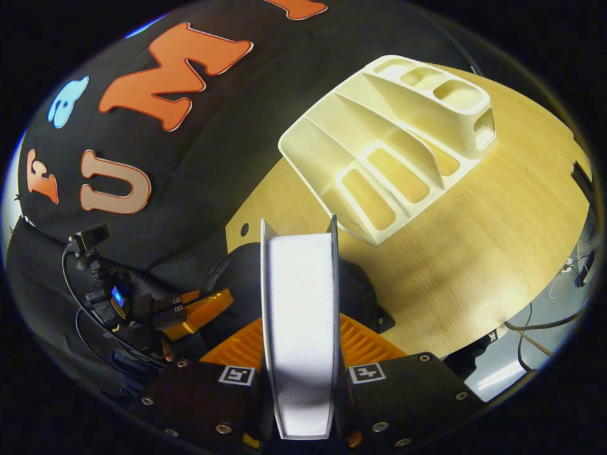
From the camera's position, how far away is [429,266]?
265mm

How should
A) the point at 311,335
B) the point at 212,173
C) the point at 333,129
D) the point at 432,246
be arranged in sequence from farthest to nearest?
1. the point at 212,173
2. the point at 333,129
3. the point at 432,246
4. the point at 311,335

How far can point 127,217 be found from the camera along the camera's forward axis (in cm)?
59.0

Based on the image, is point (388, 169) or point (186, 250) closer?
point (388, 169)

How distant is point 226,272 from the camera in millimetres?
251

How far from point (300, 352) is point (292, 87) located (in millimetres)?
654

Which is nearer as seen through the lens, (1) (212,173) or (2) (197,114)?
(2) (197,114)

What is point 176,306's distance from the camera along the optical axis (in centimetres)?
21.9

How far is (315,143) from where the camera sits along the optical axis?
14.98 inches

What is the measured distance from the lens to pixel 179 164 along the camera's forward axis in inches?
21.28

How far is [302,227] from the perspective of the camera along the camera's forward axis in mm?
511

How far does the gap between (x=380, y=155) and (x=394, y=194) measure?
11.4 cm

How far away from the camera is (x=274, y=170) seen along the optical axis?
2.349 feet

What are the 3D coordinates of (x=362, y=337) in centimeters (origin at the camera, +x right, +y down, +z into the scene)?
(3.6, 7.3, 10.0)

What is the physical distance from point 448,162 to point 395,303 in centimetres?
29.4

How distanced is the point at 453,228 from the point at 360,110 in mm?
276

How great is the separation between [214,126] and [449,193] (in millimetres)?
612

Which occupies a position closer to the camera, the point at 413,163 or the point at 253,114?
the point at 413,163

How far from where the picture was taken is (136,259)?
79.4 centimetres

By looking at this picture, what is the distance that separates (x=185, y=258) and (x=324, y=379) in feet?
3.472

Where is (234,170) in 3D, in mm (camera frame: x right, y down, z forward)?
(-242, -228, 661)

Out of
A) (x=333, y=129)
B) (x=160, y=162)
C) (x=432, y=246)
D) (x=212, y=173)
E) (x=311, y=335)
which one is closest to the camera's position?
(x=311, y=335)

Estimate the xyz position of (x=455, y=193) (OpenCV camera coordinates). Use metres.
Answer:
(0.246, -0.064, 0.256)
